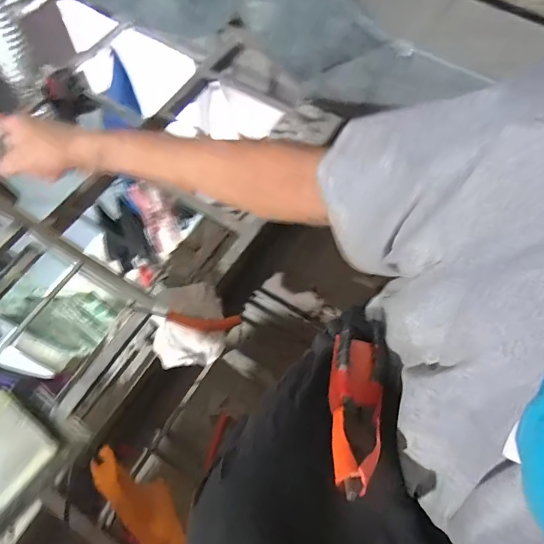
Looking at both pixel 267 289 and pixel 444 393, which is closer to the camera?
pixel 444 393

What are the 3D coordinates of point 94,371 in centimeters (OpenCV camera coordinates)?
(-35.1, 19.7, 71.0)

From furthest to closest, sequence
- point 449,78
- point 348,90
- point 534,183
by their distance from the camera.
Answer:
point 348,90, point 449,78, point 534,183

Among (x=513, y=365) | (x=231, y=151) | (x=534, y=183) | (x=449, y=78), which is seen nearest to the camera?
(x=534, y=183)

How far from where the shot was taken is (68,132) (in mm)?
396

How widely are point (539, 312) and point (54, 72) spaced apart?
1740 millimetres

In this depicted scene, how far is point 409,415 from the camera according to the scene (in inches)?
12.31

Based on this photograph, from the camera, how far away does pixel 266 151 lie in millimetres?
393

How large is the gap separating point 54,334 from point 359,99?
143.5 centimetres

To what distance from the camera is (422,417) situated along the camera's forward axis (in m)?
0.305

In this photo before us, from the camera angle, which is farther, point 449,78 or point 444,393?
point 449,78

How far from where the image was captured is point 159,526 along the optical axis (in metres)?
0.547

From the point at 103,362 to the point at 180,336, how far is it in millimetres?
167

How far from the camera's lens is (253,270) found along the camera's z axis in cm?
116.8

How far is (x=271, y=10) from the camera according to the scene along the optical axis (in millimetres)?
606

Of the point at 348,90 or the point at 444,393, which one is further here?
the point at 348,90

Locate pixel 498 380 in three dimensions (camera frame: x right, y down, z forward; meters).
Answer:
(0.132, 0.065, 0.236)

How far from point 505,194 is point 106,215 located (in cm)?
163.6

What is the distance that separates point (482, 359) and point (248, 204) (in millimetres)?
278

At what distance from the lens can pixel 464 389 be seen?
260mm

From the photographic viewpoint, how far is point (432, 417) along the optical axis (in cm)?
29.8

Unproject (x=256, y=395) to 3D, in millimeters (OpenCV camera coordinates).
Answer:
(-44, 321, 966)

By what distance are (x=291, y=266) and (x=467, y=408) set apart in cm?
90.6
